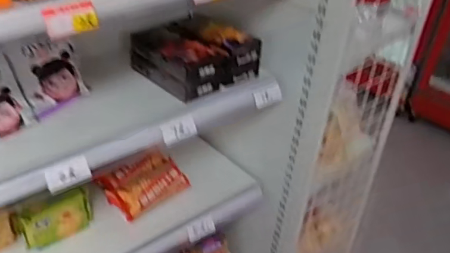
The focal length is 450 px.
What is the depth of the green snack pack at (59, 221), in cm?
91.0
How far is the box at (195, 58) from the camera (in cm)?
90.3
